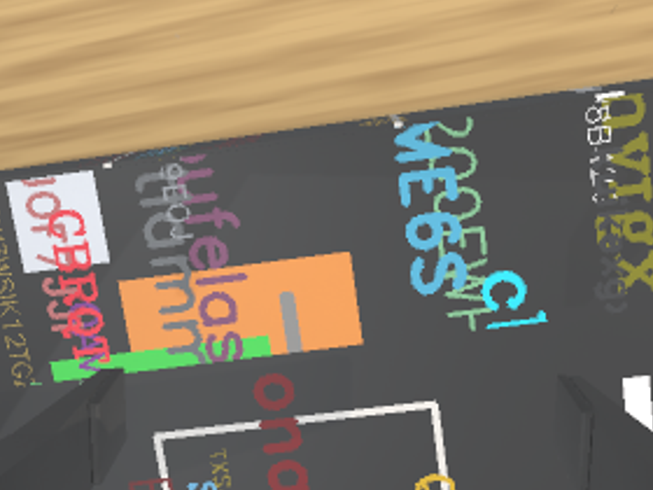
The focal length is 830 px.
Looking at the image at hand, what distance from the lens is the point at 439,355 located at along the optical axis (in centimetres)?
19.5

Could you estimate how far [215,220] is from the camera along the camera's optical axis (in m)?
0.19

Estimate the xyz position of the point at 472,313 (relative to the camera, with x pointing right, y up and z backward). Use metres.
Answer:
(0.034, -0.016, -0.193)

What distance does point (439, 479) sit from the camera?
0.664ft

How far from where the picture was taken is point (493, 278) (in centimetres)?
19.1

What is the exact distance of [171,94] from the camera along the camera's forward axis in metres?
0.21

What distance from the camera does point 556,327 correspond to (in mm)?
193

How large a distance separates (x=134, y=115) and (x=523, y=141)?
9.8cm

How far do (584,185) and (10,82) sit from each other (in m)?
0.14

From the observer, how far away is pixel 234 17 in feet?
0.67

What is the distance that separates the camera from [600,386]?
0.20 m

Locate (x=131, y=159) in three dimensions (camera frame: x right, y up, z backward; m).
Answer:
(-0.045, 0.020, -0.189)

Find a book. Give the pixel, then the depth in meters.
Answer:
(371, 302), 0.193 meters
